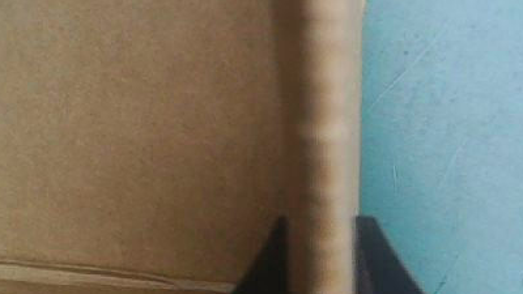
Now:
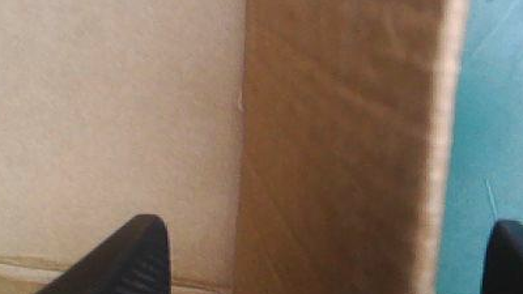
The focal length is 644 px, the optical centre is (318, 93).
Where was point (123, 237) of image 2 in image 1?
on the gripper
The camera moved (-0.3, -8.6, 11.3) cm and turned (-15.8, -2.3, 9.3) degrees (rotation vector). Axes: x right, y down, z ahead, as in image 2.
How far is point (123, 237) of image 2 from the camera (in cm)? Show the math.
In image 1: it moves with the camera, so can't triangulate
Depth ≈ 10.7 cm
